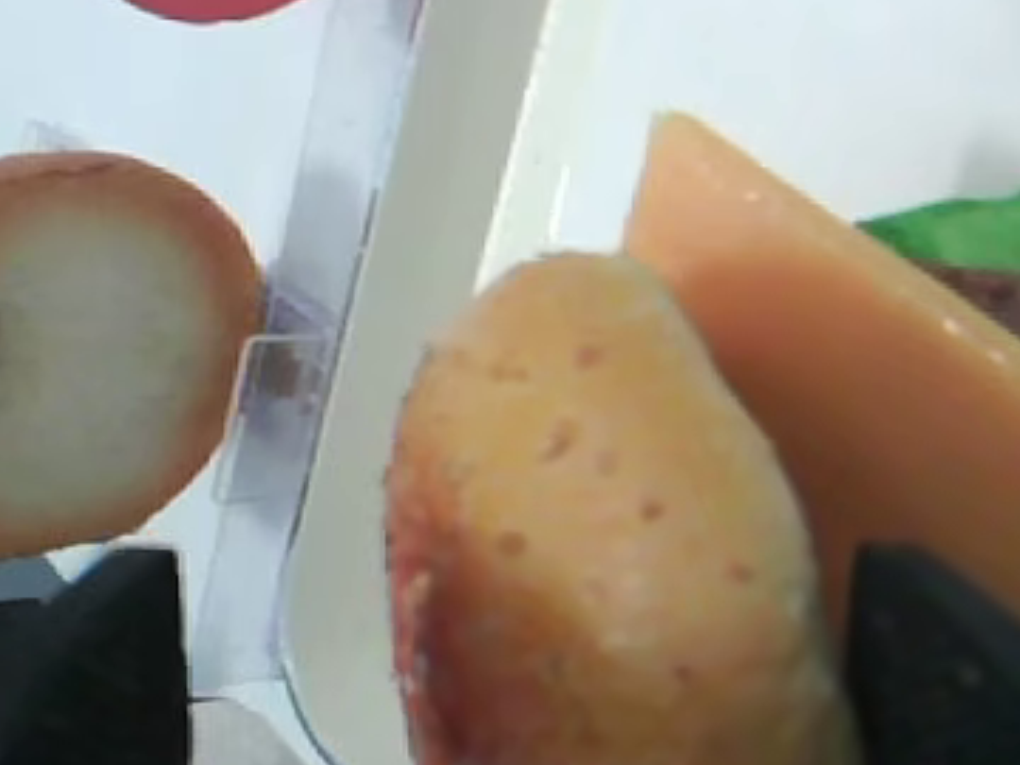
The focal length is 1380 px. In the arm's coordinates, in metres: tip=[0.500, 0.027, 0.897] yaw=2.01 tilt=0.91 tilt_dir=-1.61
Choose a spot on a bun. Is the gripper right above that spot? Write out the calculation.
Bun: at (613, 763)
Spot straight below the gripper: (513, 633)
Gap right in the picture ≈ 0.017 m
Gap up in the picture ≈ -0.007 m
Picture right, in the arm's axes = (cos(yaw), sin(yaw)) = (cos(2.01), sin(2.01)) = (-0.425, 0.905)
Picture up, in the arm's axes = (-sin(yaw), cos(yaw)) = (-0.905, -0.425)
Move = gap right × picture right + gap up × picture up = 0.017 × (-0.425, 0.905) + (-0.007) × (-0.905, -0.425) = (-0.001, 0.018) m
Goal = tip + move = (0.500, 0.027) + (-0.001, 0.018) = (0.499, 0.045) m
Length of the move = √((-0.001)² + 0.018²) = 0.018 m
Lined up (within 0.02 m)? 0.018 < 0.02, so yes
